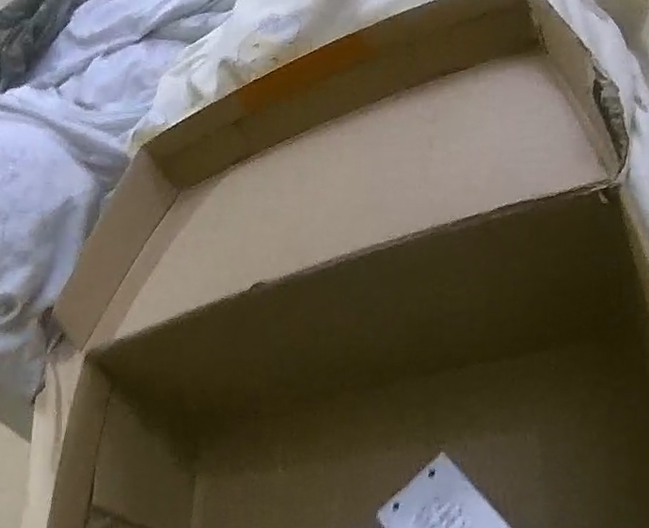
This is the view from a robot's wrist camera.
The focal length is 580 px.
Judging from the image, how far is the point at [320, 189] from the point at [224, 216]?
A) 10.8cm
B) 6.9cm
B)
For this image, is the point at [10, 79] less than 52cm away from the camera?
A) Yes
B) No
B)
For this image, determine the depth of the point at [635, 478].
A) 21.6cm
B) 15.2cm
A)
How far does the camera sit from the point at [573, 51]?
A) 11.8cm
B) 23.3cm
B)
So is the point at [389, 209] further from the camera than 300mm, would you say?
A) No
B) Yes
A)
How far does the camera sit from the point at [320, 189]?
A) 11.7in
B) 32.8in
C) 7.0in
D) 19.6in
A)
